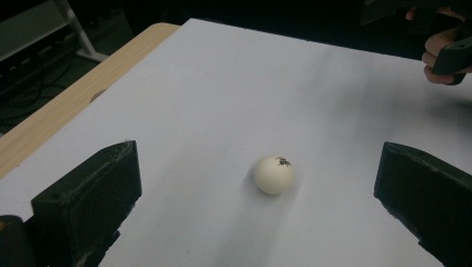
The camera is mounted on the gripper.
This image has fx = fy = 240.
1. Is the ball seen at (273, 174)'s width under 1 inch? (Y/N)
N
